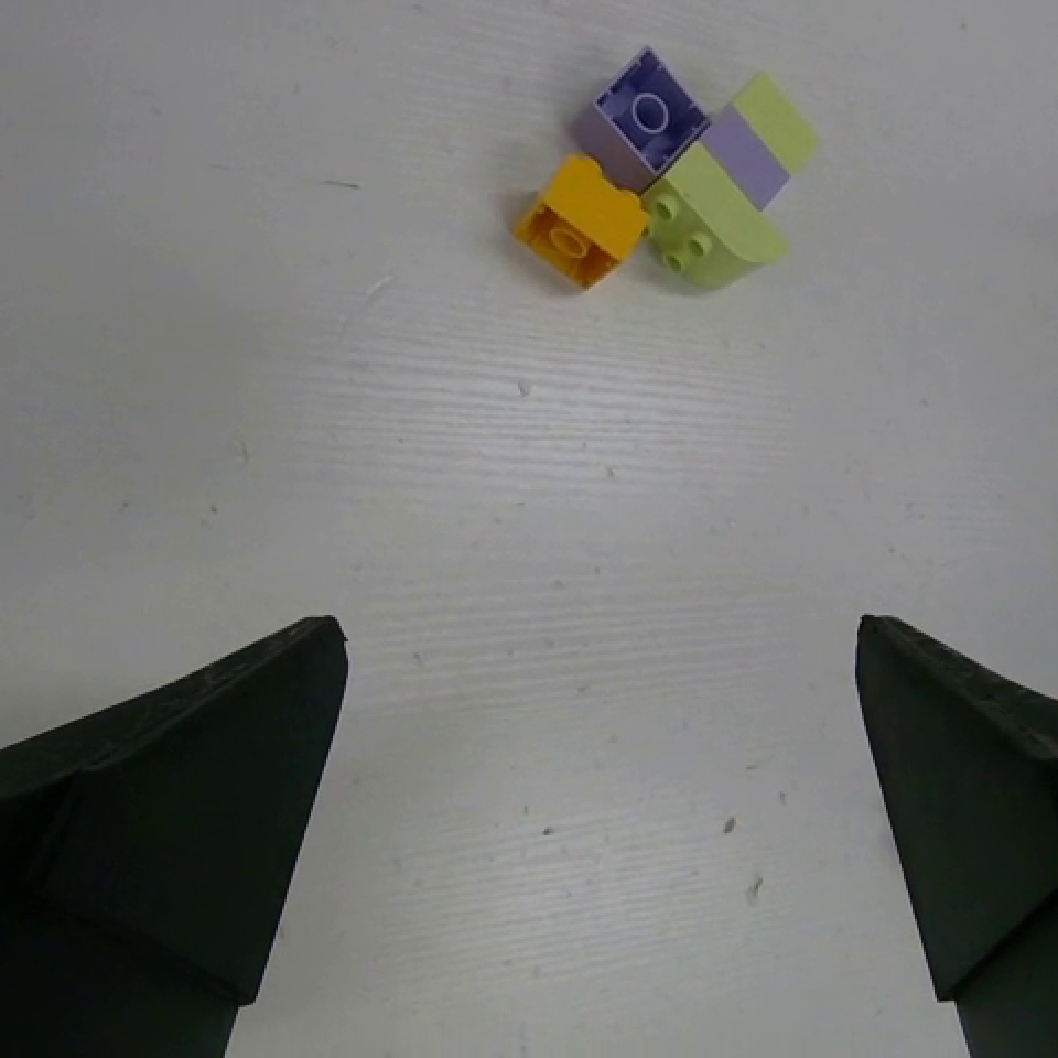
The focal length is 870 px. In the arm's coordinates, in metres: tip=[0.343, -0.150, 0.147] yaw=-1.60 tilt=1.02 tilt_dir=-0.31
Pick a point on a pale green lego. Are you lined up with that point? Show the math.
Pale green lego: pixel (713, 236)
Where the gripper would land if it went straight down: (433, 618)
Error right in the picture ≈ 0.082 m
Error up in the picture ≈ 0.124 m
Picture right, in the arm's axes = (cos(yaw), sin(yaw)) = (cos(-1.60), sin(-1.60)) = (-0.029, -1.000)
Picture up, in the arm's axes = (-sin(yaw), cos(yaw)) = (1.000, -0.029)
Move = error right · picture right + error up · picture up = 0.082 · (-0.029, -1.000) + 0.124 · (1.000, -0.029) = (0.122, -0.086) m
New position = tip + move = (0.343, -0.150) + (0.122, -0.086) = (0.465, -0.236) m
Length of the move = √(0.122² + (-0.086)²) = 0.149 m
Lined up (within 0.02 m)? 0.149 ≥ 0.02, so no
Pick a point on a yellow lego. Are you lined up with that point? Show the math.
Yellow lego: pixel (585, 225)
Where the gripper would land if it went straight down: (433, 618)
Error right in the picture ≈ 0.038 m
Error up in the picture ≈ 0.120 m
Picture right, in the arm's axes = (cos(yaw), sin(yaw)) = (cos(-1.60), sin(-1.60)) = (-0.029, -1.000)
Picture up, in the arm's axes = (-sin(yaw), cos(yaw)) = (1.000, -0.029)
Move = error right · picture right + error up · picture up = 0.038 · (-0.029, -1.000) + 0.120 · (1.000, -0.029) = (0.119, -0.041) m
New position = tip + move = (0.343, -0.150) + (0.119, -0.041) = (0.462, -0.191) m
Length of the move = √(0.119² + (-0.041)²) = 0.126 m
Lined up (within 0.02 m)? 0.126 ≥ 0.02, so no
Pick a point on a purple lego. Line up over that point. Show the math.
Purple lego: pixel (638, 126)
Where the gripper would land if it went straight down: (433, 618)
Error right in the picture ≈ 0.058 m
Error up in the picture ≈ 0.160 m
Picture right, in the arm's axes = (cos(yaw), sin(yaw)) = (cos(-1.60), sin(-1.60)) = (-0.029, -1.000)
Picture up, in the arm's axes = (-sin(yaw), cos(yaw)) = (1.000, -0.029)
Move = error right · picture right + error up · picture up = 0.058 · (-0.029, -1.000) + 0.160 · (1.000, -0.029) = (0.158, -0.063) m
New position = tip + move = (0.343, -0.150) + (0.158, -0.063) = (0.501, -0.213) m
Length of the move = √(0.158² + (-0.063)²) = 0.170 m
Lined up before the move (within 0.02 m)? 0.170 ≥ 0.02, so no
